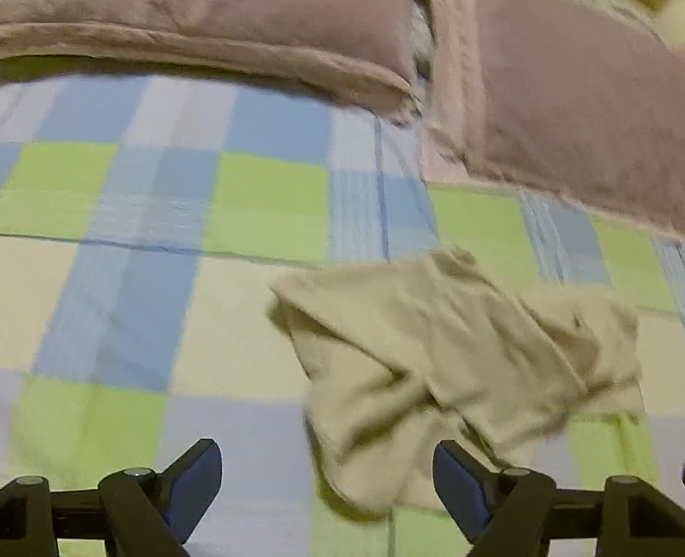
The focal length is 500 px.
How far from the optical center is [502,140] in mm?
695

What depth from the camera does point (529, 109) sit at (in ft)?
2.294

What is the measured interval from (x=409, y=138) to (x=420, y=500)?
20.14 inches

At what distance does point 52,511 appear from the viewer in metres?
0.077

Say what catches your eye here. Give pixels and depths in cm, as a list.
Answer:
- bed [85, 277]: 49.5 cm

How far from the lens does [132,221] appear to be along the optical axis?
1.800 feet

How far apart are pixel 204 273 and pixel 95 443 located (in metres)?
0.215

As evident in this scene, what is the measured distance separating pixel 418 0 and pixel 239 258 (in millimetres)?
576

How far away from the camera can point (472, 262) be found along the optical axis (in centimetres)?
49.4

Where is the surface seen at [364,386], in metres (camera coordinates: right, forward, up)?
(0.019, 0.439, -0.095)

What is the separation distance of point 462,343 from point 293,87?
0.488m

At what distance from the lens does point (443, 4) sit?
0.739m

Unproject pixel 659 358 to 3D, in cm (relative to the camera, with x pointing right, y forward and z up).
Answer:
(45.0, 59.9, -9.8)

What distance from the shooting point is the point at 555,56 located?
71.3 cm

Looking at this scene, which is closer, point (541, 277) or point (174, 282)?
point (174, 282)

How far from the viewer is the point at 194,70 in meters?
0.721

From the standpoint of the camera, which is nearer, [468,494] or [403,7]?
[468,494]

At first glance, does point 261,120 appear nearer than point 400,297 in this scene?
No
